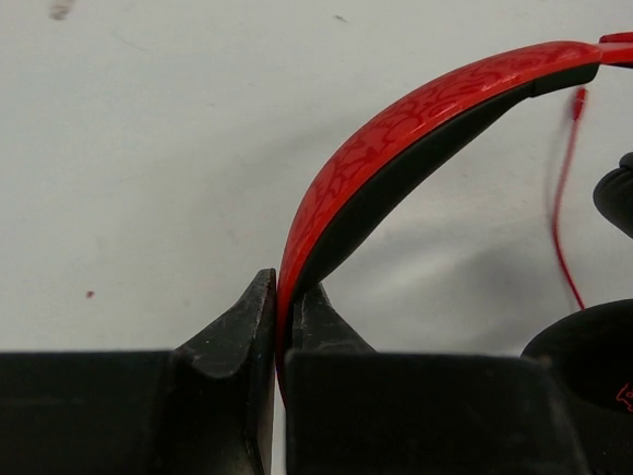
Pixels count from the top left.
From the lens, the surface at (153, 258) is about 347 mm away.
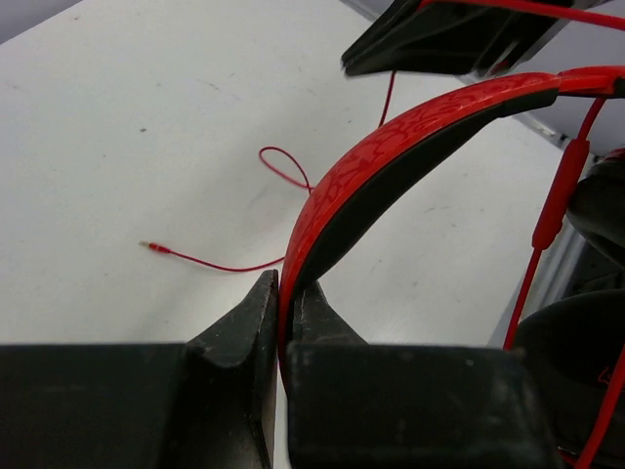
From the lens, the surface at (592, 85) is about 101 mm away.
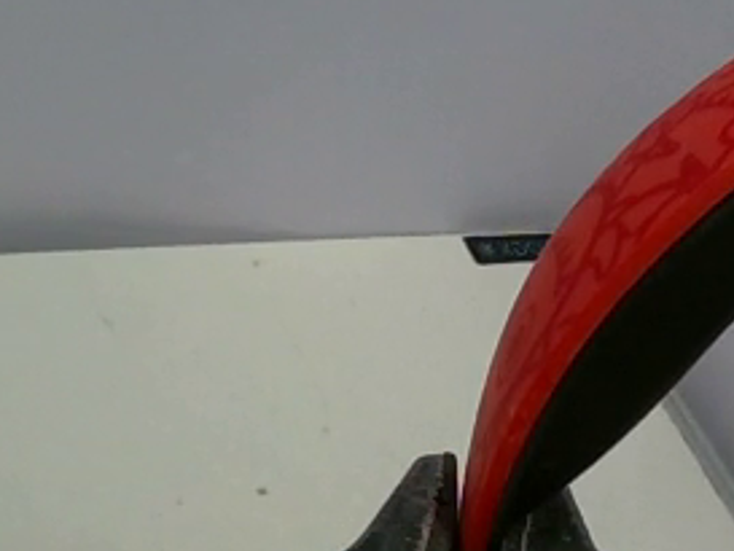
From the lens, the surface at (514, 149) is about 911 mm away.
